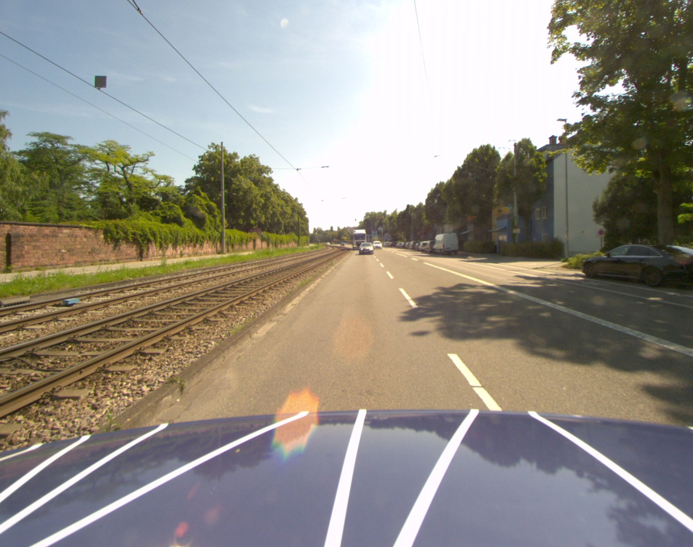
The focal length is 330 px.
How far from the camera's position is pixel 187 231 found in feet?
90.1

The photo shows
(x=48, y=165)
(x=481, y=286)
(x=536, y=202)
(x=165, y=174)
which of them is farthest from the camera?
(x=48, y=165)

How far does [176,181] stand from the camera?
1703 inches

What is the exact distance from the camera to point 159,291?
1208 centimetres

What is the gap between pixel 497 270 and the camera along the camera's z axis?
58.7 feet

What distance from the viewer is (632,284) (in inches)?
470

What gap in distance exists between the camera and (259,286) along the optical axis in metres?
13.1

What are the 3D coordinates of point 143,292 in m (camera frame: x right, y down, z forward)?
(-7.00, 0.60, 12.00)

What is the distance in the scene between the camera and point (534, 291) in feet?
33.0

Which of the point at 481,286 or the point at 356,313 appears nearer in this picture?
the point at 356,313

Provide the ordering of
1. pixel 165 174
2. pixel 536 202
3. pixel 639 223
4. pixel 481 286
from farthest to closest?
1. pixel 165 174
2. pixel 536 202
3. pixel 639 223
4. pixel 481 286

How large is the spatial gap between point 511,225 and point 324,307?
31925 mm

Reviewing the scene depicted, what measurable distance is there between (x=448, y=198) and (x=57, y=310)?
49475 millimetres

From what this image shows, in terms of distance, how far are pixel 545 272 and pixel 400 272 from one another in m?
7.58

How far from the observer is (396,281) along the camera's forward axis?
13178 millimetres

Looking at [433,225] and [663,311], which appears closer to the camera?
[663,311]

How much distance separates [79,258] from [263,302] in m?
13.9

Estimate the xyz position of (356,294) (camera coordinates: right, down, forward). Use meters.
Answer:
(0.34, 0.61, 10.23)

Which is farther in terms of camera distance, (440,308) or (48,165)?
(48,165)

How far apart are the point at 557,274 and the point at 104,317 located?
59.5 feet

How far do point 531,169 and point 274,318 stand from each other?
96.4ft

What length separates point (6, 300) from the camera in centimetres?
876

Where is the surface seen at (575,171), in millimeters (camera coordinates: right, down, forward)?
(21373, -9419, 28972)
